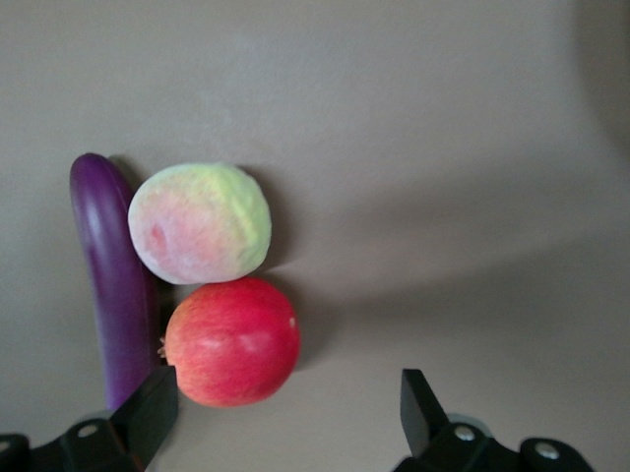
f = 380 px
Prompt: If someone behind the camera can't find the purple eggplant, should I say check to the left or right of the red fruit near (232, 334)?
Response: left

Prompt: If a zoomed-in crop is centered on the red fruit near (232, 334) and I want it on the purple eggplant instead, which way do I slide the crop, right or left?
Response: left

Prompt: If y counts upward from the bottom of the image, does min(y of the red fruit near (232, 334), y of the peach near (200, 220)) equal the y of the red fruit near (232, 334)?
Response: yes

